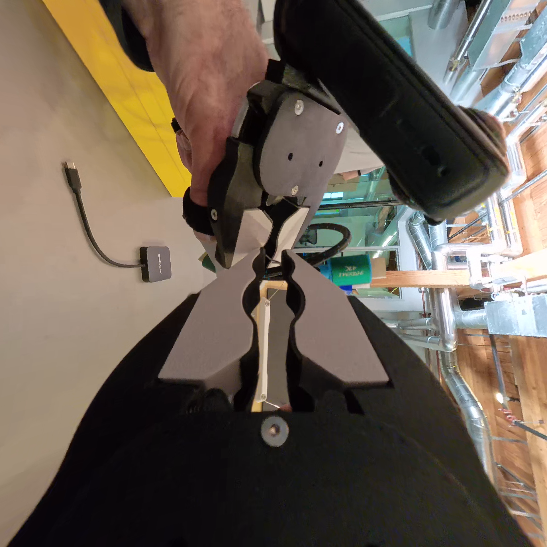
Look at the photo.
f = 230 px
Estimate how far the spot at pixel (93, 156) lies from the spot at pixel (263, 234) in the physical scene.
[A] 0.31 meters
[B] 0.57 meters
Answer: [A] 0.31 meters
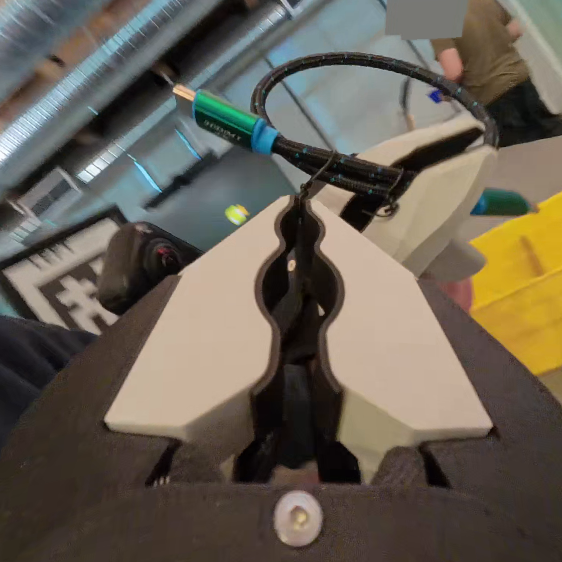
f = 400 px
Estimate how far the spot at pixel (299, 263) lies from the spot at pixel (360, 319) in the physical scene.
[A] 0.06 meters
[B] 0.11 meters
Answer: [B] 0.11 meters
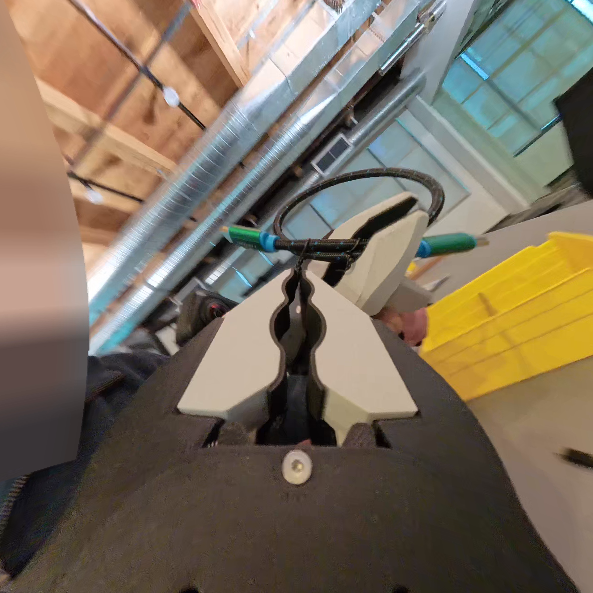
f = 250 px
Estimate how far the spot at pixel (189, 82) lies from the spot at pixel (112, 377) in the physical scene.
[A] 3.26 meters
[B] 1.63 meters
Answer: [A] 3.26 meters
